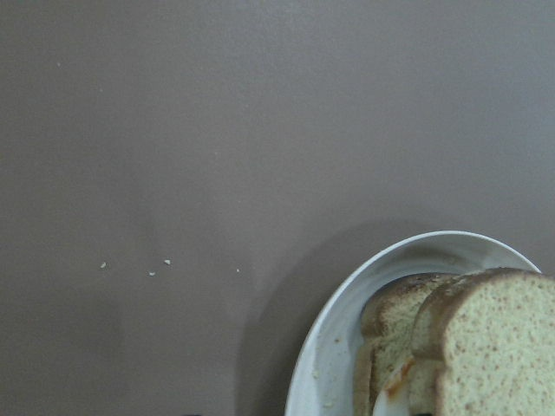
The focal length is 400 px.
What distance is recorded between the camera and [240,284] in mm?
209

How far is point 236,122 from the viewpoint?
22.0 cm

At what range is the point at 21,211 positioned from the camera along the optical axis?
0.590 feet

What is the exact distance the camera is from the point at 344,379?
0.217m

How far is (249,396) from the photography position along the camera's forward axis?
0.202 meters

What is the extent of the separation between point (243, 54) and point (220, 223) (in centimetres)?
9.7

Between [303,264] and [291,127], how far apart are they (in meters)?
0.078

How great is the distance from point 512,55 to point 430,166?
12.6 centimetres

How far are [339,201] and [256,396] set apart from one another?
4.49 inches

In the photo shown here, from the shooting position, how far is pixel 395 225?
0.246 meters

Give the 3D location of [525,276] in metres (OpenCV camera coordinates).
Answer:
(0.119, 0.032, 0.194)

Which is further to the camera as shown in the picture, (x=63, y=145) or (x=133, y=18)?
(x=133, y=18)

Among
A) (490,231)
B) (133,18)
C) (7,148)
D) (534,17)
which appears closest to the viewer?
(7,148)

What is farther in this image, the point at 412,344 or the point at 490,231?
the point at 490,231

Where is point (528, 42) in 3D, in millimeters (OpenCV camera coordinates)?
(194, -130, 311)

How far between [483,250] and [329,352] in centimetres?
10.9

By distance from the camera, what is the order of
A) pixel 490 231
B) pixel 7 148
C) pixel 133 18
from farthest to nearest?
pixel 490 231
pixel 133 18
pixel 7 148

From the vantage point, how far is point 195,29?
0.722 ft

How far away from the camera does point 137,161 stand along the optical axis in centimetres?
20.0

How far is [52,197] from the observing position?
0.185 meters

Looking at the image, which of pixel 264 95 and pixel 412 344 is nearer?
pixel 412 344

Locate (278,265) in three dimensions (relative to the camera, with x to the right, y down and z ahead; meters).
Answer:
(0.000, 0.030, 0.217)

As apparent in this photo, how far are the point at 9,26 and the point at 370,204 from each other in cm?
20.7
